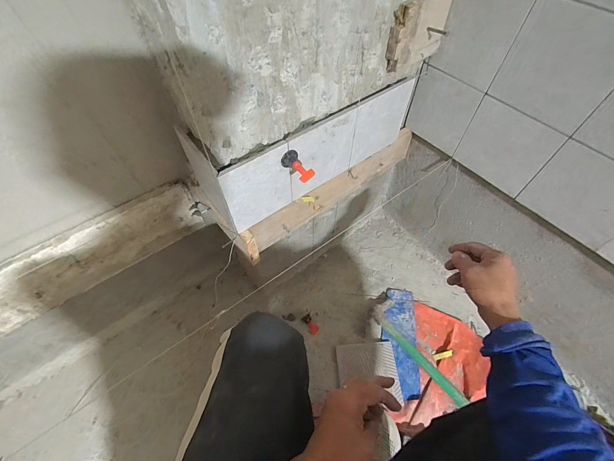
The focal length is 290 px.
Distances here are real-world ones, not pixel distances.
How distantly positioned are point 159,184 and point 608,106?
75.9cm

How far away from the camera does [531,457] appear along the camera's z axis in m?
0.283

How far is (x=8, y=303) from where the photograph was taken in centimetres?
56.8

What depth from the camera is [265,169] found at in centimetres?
47.2

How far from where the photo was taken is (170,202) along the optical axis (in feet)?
2.070

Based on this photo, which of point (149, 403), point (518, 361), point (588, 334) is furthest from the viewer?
point (149, 403)

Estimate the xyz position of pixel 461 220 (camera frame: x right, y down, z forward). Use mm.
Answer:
(404, -25, 767)

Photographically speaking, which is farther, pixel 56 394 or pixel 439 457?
pixel 56 394

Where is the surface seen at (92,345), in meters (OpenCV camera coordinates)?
(-0.594, 0.319, 0.814)

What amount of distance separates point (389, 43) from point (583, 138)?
336 mm

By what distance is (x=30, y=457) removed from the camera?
693 millimetres

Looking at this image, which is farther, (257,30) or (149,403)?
(149,403)

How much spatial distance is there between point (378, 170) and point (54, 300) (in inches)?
31.33

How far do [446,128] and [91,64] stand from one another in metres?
0.648

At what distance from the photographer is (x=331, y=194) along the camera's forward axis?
2.221 ft

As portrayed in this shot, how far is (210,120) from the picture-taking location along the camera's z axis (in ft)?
1.281

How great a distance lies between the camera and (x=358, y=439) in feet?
1.056

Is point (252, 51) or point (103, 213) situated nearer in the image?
point (252, 51)

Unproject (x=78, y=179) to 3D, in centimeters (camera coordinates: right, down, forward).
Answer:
(-40.1, -9.0, 51.6)

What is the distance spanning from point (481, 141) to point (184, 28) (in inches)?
21.86

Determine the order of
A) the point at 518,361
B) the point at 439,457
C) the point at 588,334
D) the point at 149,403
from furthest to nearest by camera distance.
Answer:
the point at 149,403
the point at 588,334
the point at 439,457
the point at 518,361

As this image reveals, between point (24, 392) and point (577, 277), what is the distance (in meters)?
1.336

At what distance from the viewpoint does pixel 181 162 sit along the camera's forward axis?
0.612 meters
